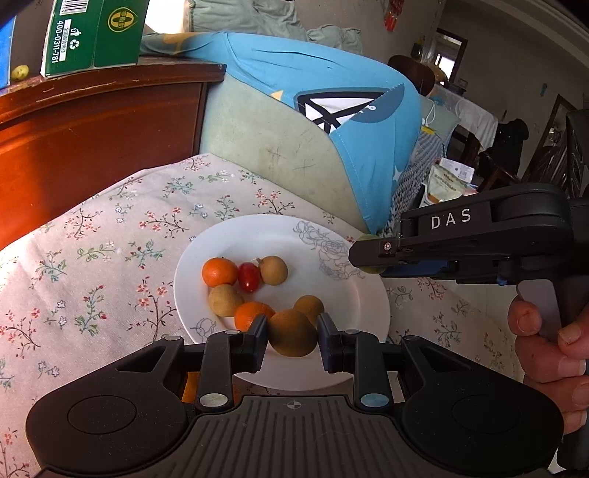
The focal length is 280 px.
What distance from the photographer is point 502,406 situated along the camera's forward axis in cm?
4.7

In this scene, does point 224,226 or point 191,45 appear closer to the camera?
point 224,226

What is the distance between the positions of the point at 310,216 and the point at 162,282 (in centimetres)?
20.1

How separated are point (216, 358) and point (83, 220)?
11.47 inches

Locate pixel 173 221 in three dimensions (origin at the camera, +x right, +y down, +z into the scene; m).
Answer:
(-0.141, -0.038, 0.294)

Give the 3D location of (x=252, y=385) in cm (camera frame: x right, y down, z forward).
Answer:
(-3.2, 9.7, 18.6)

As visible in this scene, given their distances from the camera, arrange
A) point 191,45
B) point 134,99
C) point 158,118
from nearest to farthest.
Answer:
point 134,99 → point 158,118 → point 191,45

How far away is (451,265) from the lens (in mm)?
172

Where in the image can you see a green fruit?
(366, 236)

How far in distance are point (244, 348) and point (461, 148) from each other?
3.448 m

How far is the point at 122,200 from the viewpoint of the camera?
291 millimetres

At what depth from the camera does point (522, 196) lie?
7.7cm

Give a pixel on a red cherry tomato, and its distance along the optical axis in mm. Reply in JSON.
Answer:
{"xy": [249, 277], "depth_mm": 238}

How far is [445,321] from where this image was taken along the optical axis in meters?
0.280

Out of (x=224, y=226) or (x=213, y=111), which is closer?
(x=224, y=226)

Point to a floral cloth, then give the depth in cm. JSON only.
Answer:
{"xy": [110, 235], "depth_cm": 25.3}

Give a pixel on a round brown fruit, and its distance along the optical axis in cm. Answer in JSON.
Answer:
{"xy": [293, 333], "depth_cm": 13.5}

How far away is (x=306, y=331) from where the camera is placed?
0.137 m

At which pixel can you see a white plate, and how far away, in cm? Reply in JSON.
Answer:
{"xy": [331, 235], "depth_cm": 31.9}

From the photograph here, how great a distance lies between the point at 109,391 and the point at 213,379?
31 mm

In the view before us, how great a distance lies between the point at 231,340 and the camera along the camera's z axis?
0.101m

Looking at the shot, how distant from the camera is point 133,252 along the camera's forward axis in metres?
0.247
